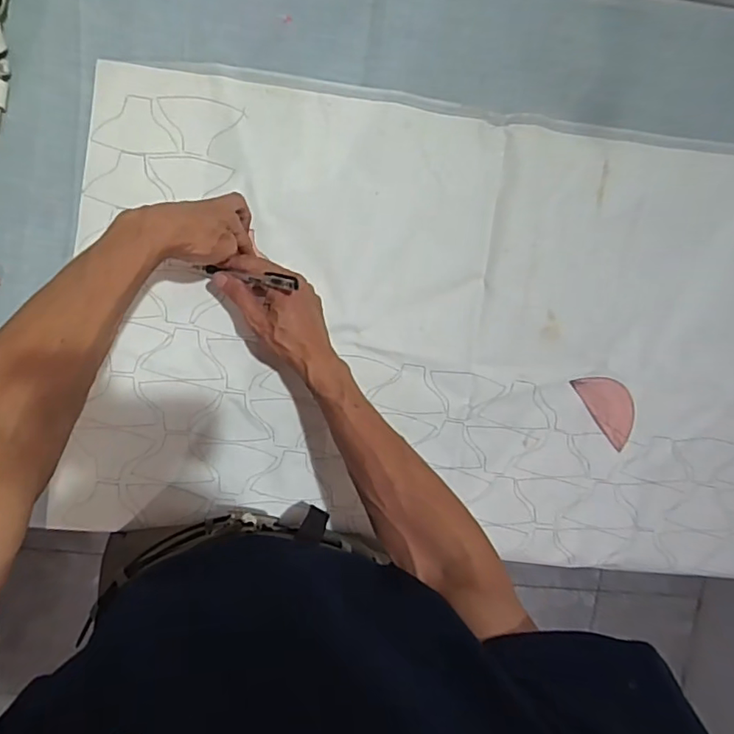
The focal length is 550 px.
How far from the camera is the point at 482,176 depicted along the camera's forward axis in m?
0.64

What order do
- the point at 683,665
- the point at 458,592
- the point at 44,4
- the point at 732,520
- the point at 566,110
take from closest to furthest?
1. the point at 458,592
2. the point at 44,4
3. the point at 566,110
4. the point at 732,520
5. the point at 683,665

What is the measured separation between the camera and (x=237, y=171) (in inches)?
23.56

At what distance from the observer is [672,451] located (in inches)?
29.19

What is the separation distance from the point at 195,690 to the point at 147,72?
1.918ft

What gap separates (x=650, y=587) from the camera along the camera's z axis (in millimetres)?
1688

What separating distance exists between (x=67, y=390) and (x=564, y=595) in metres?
1.60

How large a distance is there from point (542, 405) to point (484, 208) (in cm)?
24.8

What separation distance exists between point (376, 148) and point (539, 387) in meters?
0.34

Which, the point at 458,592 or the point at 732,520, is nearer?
the point at 458,592

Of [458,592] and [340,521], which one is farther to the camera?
[340,521]

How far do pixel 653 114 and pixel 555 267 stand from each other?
9.83 inches

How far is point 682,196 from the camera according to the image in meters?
0.70

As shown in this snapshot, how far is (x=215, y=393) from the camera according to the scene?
24.68 inches

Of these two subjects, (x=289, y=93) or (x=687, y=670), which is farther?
(x=687, y=670)

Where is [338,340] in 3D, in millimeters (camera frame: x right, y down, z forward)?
(-36, -33, 650)

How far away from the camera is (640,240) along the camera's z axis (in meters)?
0.68

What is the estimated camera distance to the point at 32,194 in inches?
22.39

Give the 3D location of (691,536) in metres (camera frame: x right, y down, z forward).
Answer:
(0.414, 0.218, 0.757)

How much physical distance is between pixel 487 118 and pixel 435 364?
0.29 metres

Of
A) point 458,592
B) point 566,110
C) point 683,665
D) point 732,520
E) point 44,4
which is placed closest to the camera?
point 458,592

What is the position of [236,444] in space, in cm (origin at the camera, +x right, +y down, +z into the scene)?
(-15.6, 9.0, 63.9)

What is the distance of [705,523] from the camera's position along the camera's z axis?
756mm
